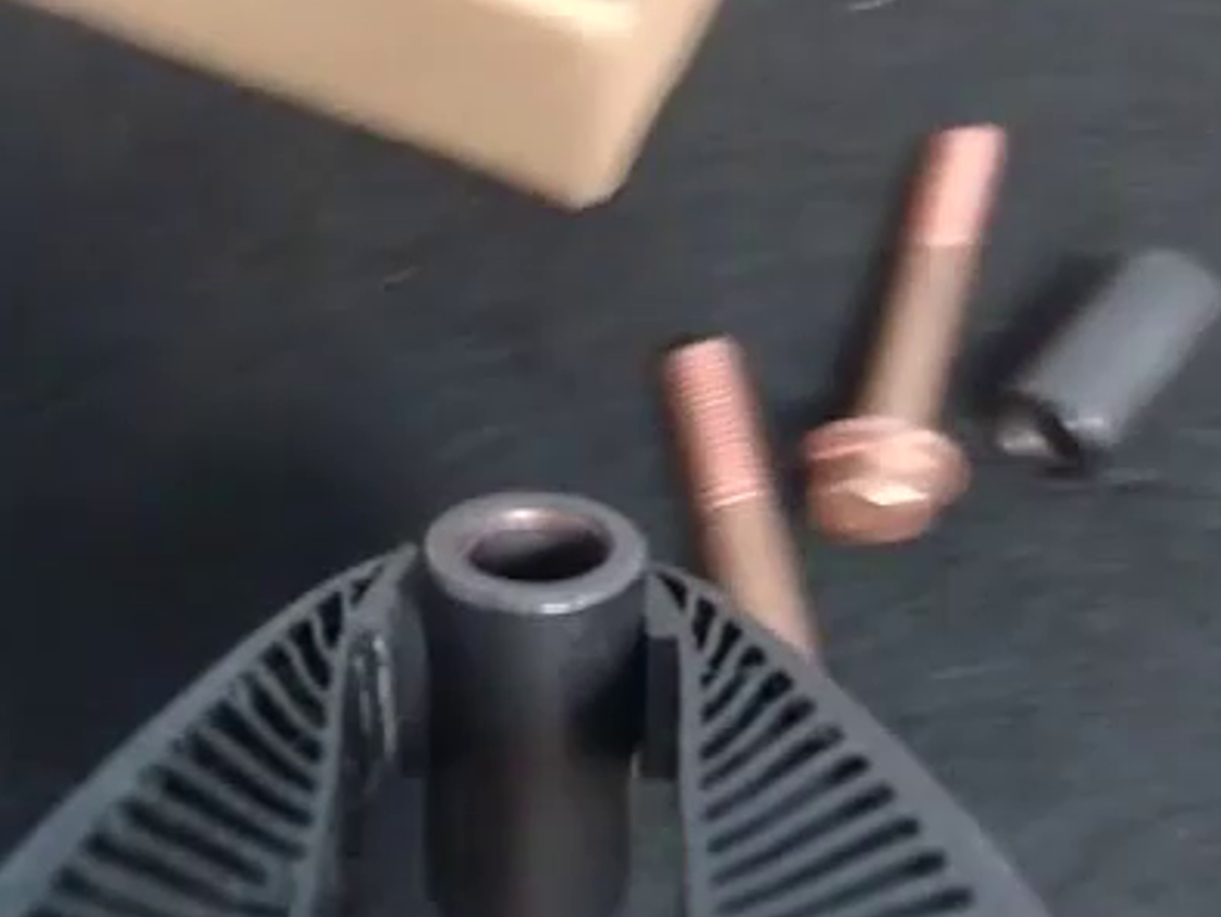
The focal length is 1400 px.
Using top-left origin pixel coordinates, which of the black sleeve @ 528,723 or the loose sleeve @ 1110,351 has the minimum vertical coordinate? Format: JSON
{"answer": "the loose sleeve"}

Would `dist(the loose sleeve @ 1110,351) > dist(the black sleeve @ 528,723)` evaluate to true, with dist measured from the camera? Format: JSON
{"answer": "yes"}

Someone behind the camera is looking at the black sleeve @ 528,723. Which way should they turn their head to see the loose sleeve @ 1110,351, right or left? Format: JSON
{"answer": "right"}

If the arm carries something sideways from the black sleeve @ 528,723 to the loose sleeve @ 1110,351, which direction does it move across the picture, right or left? Format: JSON
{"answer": "right"}

Zoomed in at the top of this image and scrolling down, which of the black sleeve @ 528,723 or the loose sleeve @ 1110,351 comes into view first? Format: JSON
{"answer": "the loose sleeve"}

